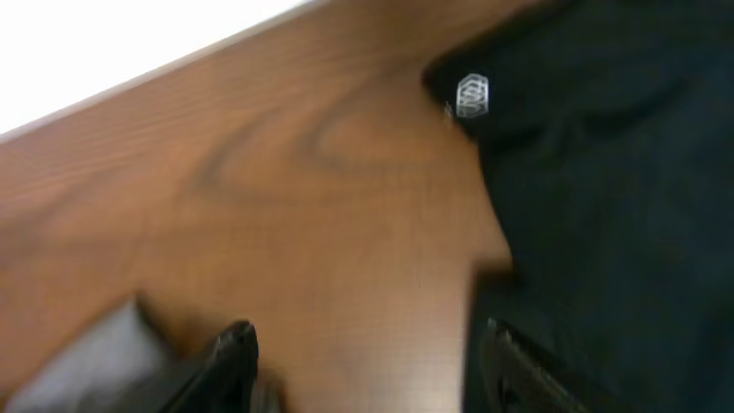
offset from gripper axis to the black fabric at (602, 133)	Right 14.0 centimetres and up 1.4 centimetres
axial distance tip to the black fabric at (602, 133)	14.7 centimetres
